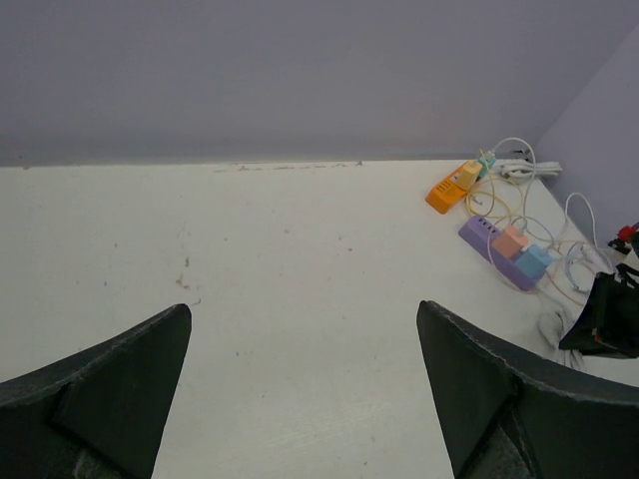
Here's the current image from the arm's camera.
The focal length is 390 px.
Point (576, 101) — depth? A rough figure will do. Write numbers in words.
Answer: Eight hundred sixty-eight millimetres
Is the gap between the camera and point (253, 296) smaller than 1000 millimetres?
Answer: Yes
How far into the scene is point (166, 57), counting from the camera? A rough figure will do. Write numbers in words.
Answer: Five hundred fifty-two millimetres
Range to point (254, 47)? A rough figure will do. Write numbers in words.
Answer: Five hundred seventy-four millimetres
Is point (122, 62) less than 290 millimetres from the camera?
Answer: No
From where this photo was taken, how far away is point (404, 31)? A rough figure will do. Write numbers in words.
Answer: Six hundred seventeen millimetres
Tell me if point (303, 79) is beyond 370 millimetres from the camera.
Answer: Yes
